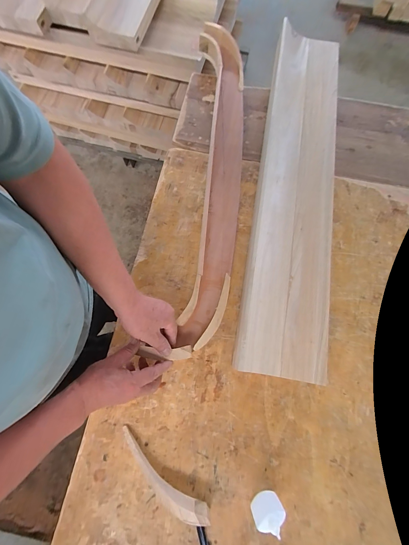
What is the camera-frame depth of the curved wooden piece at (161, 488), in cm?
43.6
